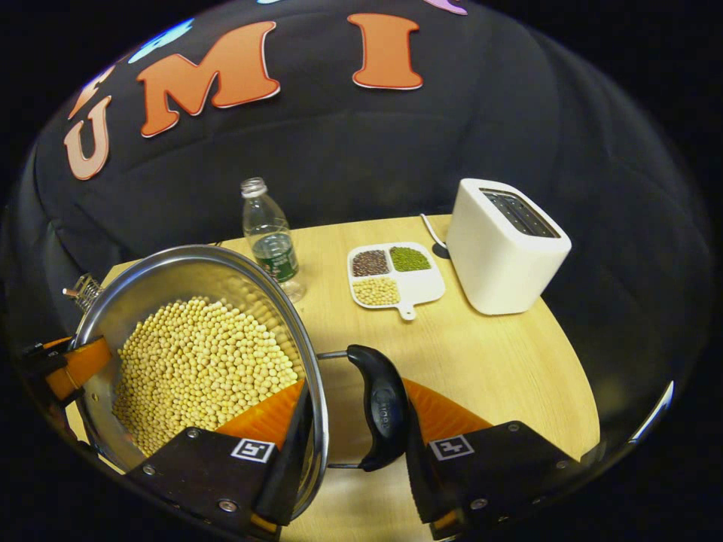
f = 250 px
whats closer to the camera the point at (450,299) or the pot at (189,260)
=> The pot at (189,260).
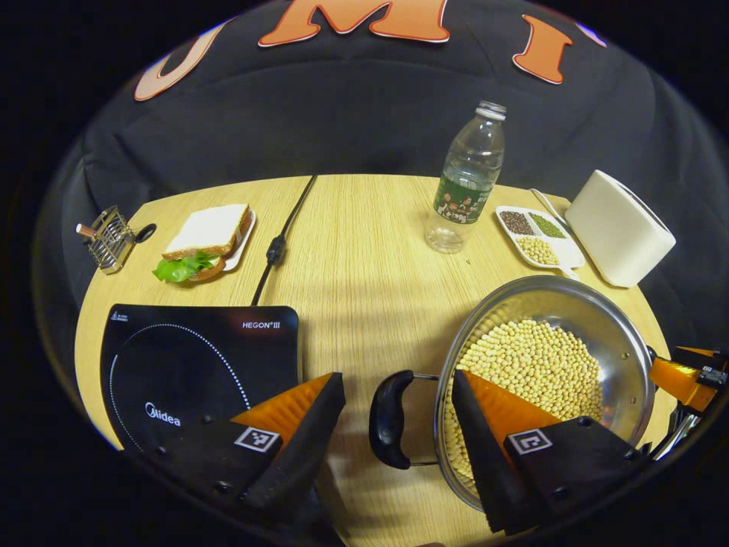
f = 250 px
whats closer to the camera the point at (396,245) or the black cooktop at (200,357)
=> The black cooktop at (200,357).
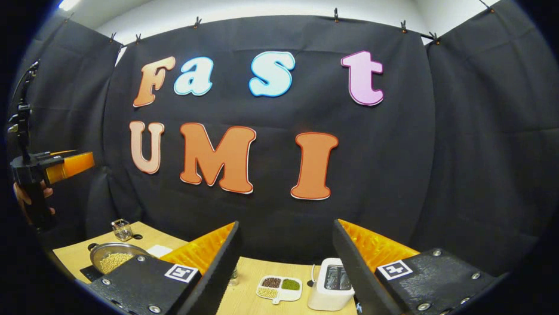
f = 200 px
whats closer to the camera the point at (371,176) or the point at (127,121)
=> The point at (371,176).
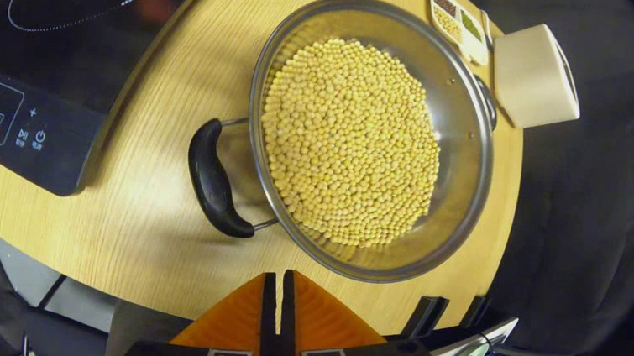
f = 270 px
whats closer to the camera the point at (109,231) or the point at (311,352)
=> The point at (311,352).
